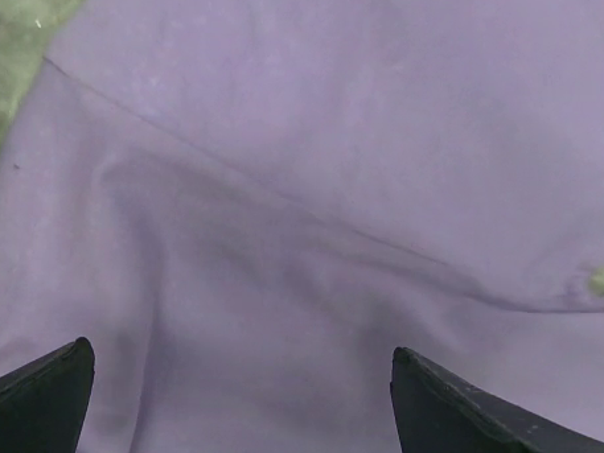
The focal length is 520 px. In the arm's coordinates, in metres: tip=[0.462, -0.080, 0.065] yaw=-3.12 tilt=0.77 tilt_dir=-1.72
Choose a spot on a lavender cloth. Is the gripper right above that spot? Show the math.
Lavender cloth: pixel (270, 180)
Spot straight below the gripper: (226, 326)
Gap right in the picture ≈ 0.016 m
Gap up in the picture ≈ 0.055 m
Picture right, in the arm's axes = (cos(yaw), sin(yaw)) = (cos(-3.12), sin(-3.12)) = (-1.000, -0.022)
Picture up, in the arm's axes = (-sin(yaw), cos(yaw)) = (0.022, -1.000)
Move = gap right × picture right + gap up × picture up = 0.016 × (-1.000, -0.022) + 0.055 × (0.022, -1.000) = (-0.015, -0.055) m
Goal = tip + move = (0.462, -0.080) + (-0.015, -0.055) = (0.447, -0.135) m
Distance to move = √((-0.015)² + (-0.055)²) = 0.057 m
Lined up (within 0.02 m)? 0.057 ≥ 0.02, so no
